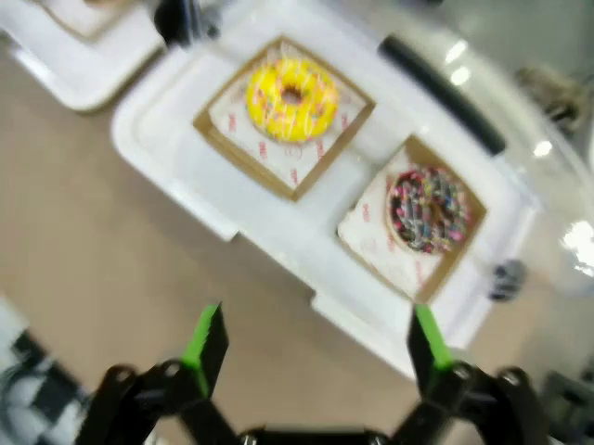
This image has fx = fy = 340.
| the surface at (177, 151) z distance from camera (centimeters) | 32.3 |
| the surface at (145, 271) z distance from camera (centimeters) | 32.1 |
| the surface at (166, 239) distance from lens (centimeters) | 32.5 |
| distance from camera to the surface at (269, 398) (centimeters) | 33.4 |
| measured distance the surface at (358, 344) to the surface at (259, 187) (centimeters) | 20.0 |
| the surface at (358, 344) camera range (centimeters) | 35.2 |
| range to the surface at (344, 344) (centimeters) | 34.9 |
